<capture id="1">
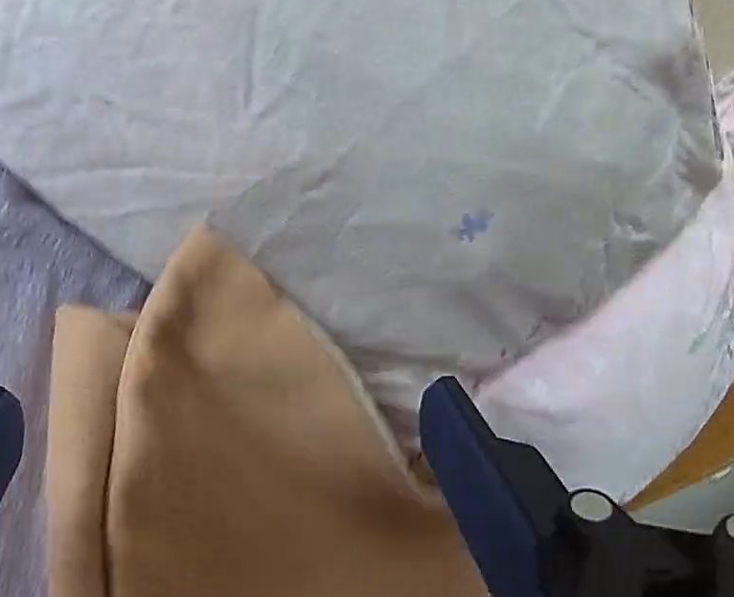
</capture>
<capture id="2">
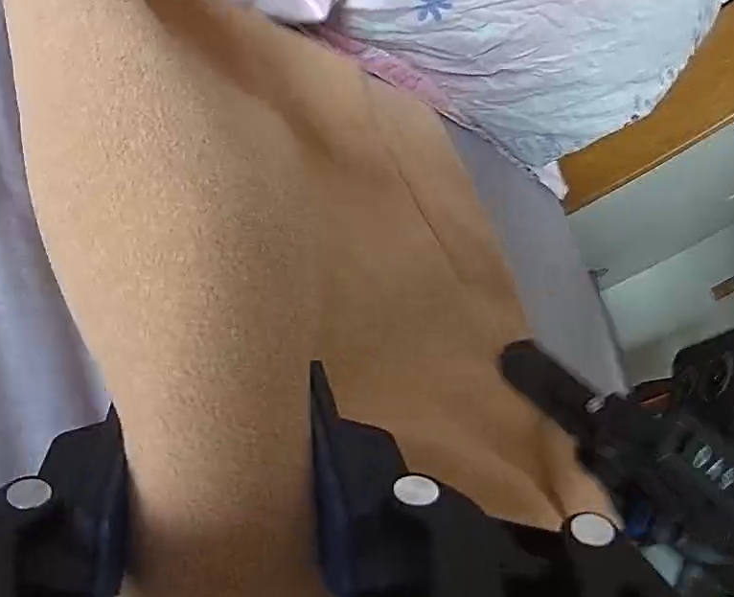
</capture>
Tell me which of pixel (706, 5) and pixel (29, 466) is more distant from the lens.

My answer is pixel (706, 5).

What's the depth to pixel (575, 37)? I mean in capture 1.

Close to 22.2 centimeters.

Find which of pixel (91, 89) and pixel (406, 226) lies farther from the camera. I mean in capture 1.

Pixel (406, 226) is more distant.

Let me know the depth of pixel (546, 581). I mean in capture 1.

Its depth is about 7.5 centimeters.

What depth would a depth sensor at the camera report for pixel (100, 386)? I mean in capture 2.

Around 13.5 centimeters.

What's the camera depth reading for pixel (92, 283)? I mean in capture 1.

That's 21.2 centimeters.

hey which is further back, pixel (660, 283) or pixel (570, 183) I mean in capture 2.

That would be pixel (660, 283).

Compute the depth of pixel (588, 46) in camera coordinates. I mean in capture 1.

Around 22.8 centimeters.

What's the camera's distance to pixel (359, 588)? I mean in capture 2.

That's 7.6 centimeters.

